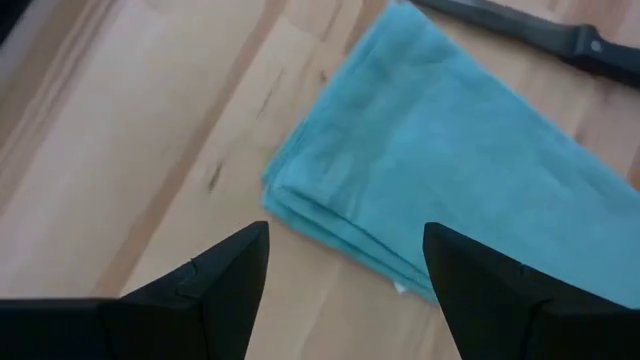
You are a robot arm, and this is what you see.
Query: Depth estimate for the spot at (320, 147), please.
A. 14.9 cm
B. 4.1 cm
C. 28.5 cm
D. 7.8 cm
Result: A
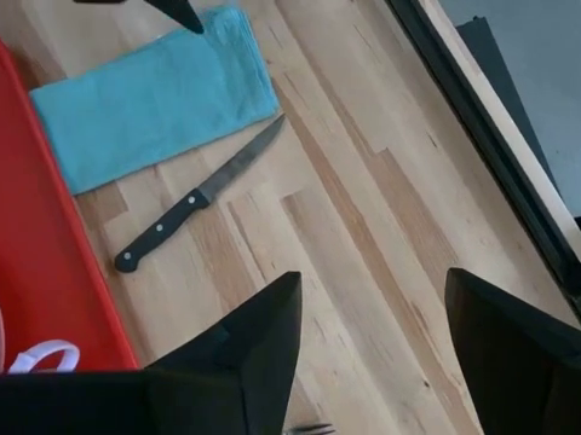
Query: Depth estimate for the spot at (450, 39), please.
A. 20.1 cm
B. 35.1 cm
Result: B
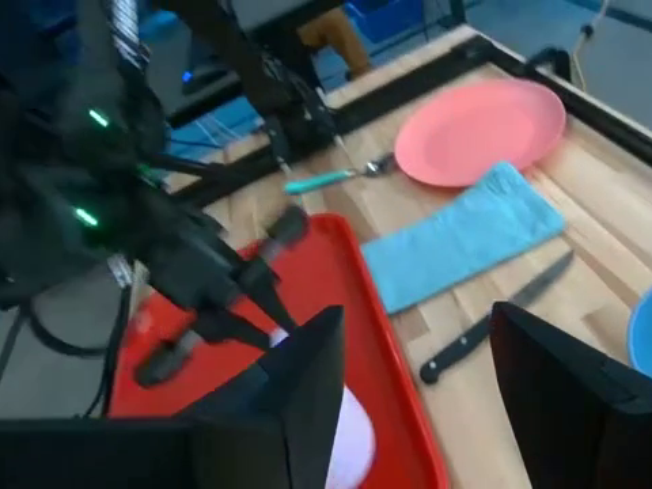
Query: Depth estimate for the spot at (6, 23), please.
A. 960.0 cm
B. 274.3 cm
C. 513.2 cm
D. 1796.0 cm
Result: B
